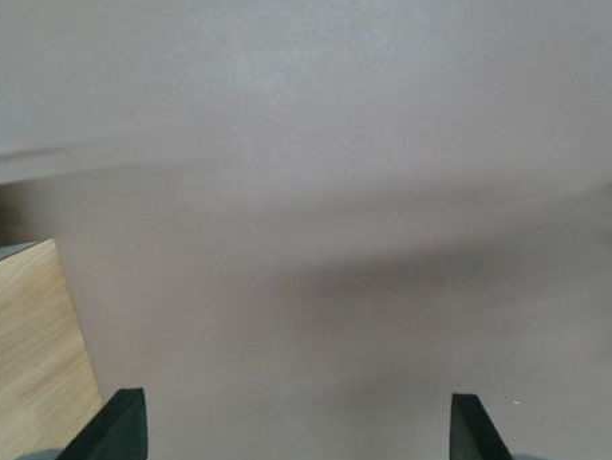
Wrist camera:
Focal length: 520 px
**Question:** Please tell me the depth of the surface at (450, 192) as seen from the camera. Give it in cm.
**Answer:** The camera is 54.6 cm from the surface at (450, 192).

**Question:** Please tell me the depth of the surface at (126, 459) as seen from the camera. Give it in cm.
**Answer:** The camera is 14.4 cm from the surface at (126, 459).

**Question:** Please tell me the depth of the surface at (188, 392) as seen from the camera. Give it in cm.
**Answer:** The camera is 63.5 cm from the surface at (188, 392).

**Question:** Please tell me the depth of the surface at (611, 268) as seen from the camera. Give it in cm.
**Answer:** The camera is 55.0 cm from the surface at (611, 268).

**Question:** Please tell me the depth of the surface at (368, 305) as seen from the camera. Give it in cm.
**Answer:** The camera is 58.6 cm from the surface at (368, 305).

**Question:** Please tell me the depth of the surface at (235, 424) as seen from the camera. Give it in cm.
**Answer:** The camera is 64.1 cm from the surface at (235, 424).

